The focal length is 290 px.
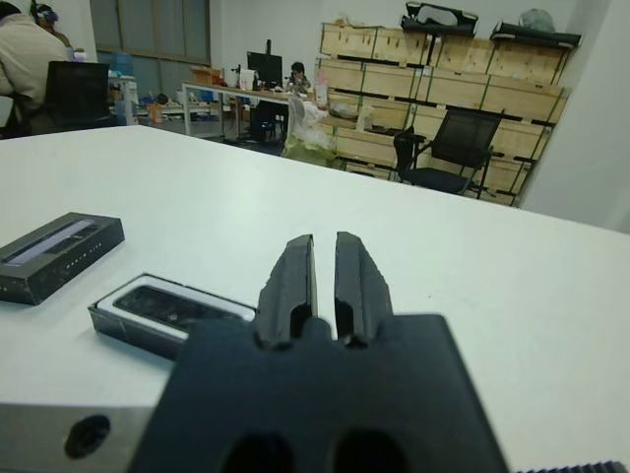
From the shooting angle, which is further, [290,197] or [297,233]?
[290,197]

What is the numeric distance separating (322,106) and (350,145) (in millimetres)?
586

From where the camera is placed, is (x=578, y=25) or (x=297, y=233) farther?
(x=578, y=25)

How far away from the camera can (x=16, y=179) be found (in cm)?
40.6

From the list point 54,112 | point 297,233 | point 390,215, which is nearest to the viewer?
point 297,233

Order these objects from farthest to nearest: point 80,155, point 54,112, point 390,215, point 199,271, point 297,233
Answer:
point 54,112, point 80,155, point 390,215, point 297,233, point 199,271

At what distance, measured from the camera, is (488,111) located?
2.268 meters

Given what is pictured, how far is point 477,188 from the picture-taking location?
231.5 centimetres

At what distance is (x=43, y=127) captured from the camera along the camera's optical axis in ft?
5.403

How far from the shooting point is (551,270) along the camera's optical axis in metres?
0.377

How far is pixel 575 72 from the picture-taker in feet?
6.374

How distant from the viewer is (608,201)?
6.419 ft

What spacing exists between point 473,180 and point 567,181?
0.608 metres

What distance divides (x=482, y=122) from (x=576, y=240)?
2041 millimetres

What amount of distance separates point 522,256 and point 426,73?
251.4cm

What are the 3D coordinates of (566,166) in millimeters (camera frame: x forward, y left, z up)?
(2013, -1680, 604)

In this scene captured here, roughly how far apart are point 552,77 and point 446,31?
0.893 meters

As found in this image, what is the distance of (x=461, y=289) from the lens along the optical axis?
31.2 cm

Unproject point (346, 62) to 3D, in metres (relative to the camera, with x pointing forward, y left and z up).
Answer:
(2.741, -0.194, 1.787)

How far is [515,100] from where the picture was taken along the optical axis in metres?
2.169

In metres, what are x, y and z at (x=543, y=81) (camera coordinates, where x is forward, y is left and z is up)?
(2.229, -1.697, 1.332)

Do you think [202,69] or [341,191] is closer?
[341,191]

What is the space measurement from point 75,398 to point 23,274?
0.371 ft
